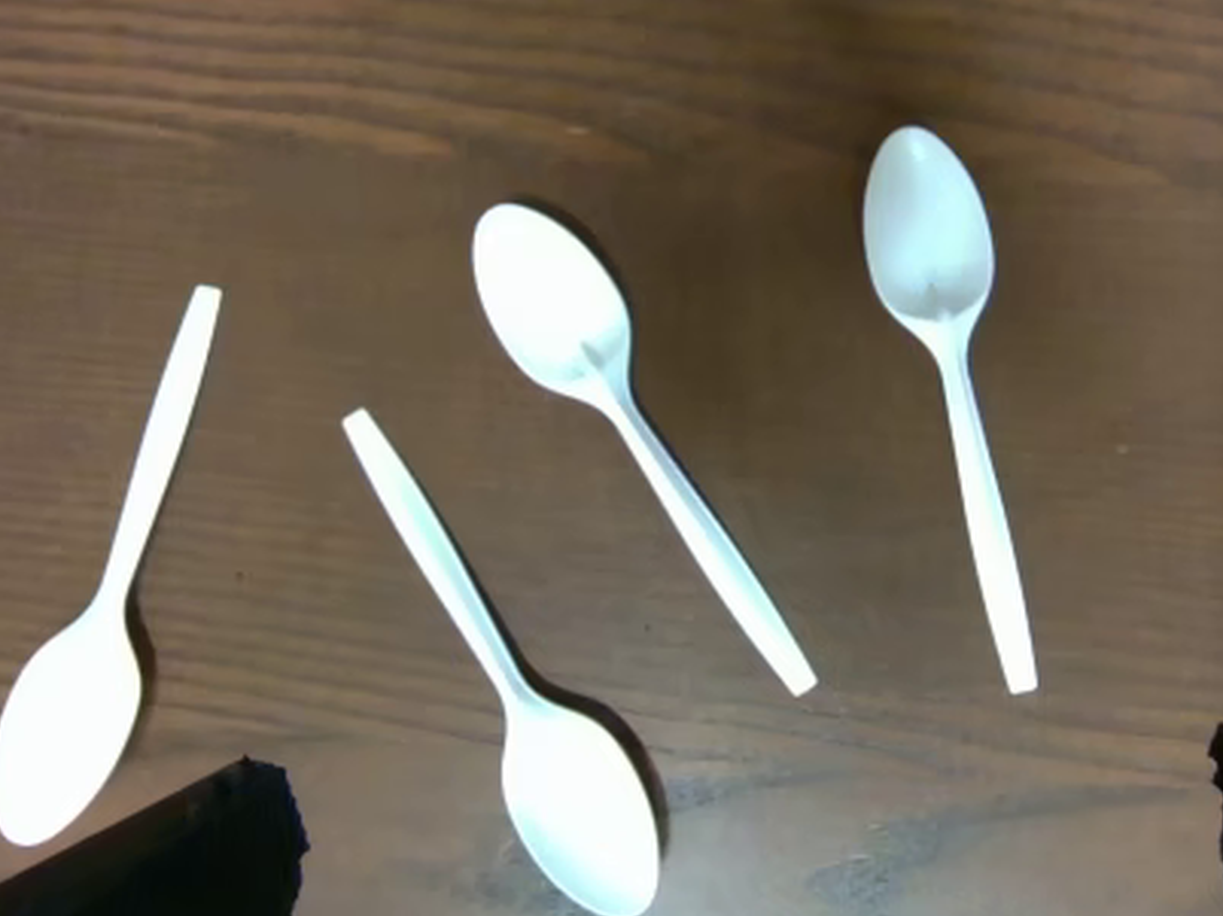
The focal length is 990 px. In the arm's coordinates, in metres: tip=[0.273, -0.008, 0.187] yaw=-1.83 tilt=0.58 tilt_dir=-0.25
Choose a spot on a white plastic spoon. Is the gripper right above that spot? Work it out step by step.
White plastic spoon: pixel (929, 235)
Going straight down, the gripper lands at: (752, 663)
Error right in the image ~ 0.051 m
Error up in the image ~ 0.126 m
Image right, in the arm's axes = (cos(yaw), sin(yaw)) = (cos(-1.83), sin(-1.83)) = (-0.256, -0.967)
Image up, in the arm's axes = (-sin(yaw), cos(yaw)) = (0.967, -0.256)
Move = error right * image right + error up * image up = 0.051 * (-0.256, -0.967) + 0.126 * (0.967, -0.256) = (0.109, -0.082) m
Goal = tip + move = (0.273, -0.008) + (0.109, -0.082) = (0.382, -0.090) m
Length of the move = sqrt(0.109**2 + (-0.082)**2) = 0.136 m
Lined up (within 0.02 m)? 0.136 >= 0.02, so no
